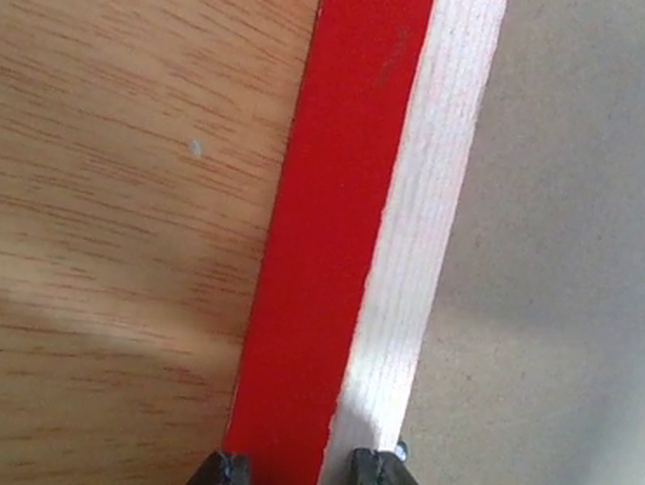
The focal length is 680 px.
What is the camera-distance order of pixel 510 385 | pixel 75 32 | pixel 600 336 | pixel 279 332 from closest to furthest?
pixel 75 32 < pixel 279 332 < pixel 510 385 < pixel 600 336

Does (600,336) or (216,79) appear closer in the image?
(216,79)

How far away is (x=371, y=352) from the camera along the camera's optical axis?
0.286ft

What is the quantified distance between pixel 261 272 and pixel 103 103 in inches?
1.33

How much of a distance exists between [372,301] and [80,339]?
3.6cm

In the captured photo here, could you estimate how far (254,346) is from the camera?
0.10 meters

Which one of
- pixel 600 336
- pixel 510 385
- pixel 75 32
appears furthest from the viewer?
pixel 600 336

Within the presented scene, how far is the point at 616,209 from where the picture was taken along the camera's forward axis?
0.498 ft

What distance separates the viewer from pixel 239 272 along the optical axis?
0.10 meters

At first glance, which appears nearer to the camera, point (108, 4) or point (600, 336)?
point (108, 4)

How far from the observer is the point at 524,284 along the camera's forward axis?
13.1 cm

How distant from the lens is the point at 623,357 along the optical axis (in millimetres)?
176

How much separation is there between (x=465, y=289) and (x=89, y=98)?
0.229 ft

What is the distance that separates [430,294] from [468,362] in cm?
3.5

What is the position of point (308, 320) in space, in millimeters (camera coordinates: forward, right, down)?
(90, -2, 10)

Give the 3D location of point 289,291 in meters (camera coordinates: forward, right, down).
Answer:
(0.093, -0.005, 0.007)

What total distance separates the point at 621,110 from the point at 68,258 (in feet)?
0.38

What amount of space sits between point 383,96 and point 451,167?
14mm

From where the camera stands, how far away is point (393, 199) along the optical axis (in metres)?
0.08

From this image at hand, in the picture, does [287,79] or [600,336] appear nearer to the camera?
[287,79]

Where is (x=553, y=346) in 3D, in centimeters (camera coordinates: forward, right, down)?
(14.6, 4.9, 2.2)

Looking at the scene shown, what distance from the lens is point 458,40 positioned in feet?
0.28

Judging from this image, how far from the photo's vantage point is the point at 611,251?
0.508 feet
